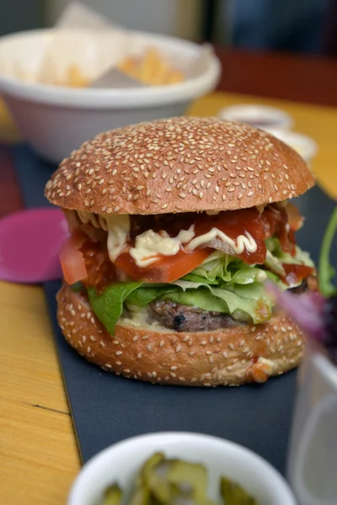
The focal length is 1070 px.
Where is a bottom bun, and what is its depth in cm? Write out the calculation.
Position in the image: (182, 348)
Edges: (64, 335), (300, 360)
Size in pixels = sqrt((300 - 64)^2 + (360 - 335)^2) = 237 px
Actual size: about 10.1 cm
Depth = focal length * actual size / size in pixels = 1070 * 10.1 / 237 = 45.6 cm
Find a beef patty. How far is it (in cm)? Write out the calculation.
Position in the image: (200, 316)
Edges: (149, 321), (316, 288)
Size in pixels = sqrt((316 - 149)^2 + (321 - 288)^2) = 170 px
Actual size: about 7.2 cm
Depth = focal length * actual size / size in pixels = 1070 * 7.2 / 170 = 45.3 cm
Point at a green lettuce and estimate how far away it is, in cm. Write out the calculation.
Position in the image: (205, 289)
Edges: (92, 305), (312, 263)
Size in pixels = sqrt((312 - 92)^2 + (305 - 263)^2) = 224 px
Actual size: about 9.6 cm
Depth = focal length * actual size / size in pixels = 1070 * 9.6 / 224 = 45.9 cm
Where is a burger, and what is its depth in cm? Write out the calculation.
Position in the image: (182, 251)
Edges: (164, 119), (202, 385)
Size in pixels = sqrt((202 - 164)^2 + (385 - 119)^2) = 269 px
Actual size: about 11.4 cm
Depth = focal length * actual size / size in pixels = 1070 * 11.4 / 269 = 45.3 cm
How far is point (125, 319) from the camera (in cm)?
46.1
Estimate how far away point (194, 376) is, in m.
0.454
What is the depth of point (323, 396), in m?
0.341
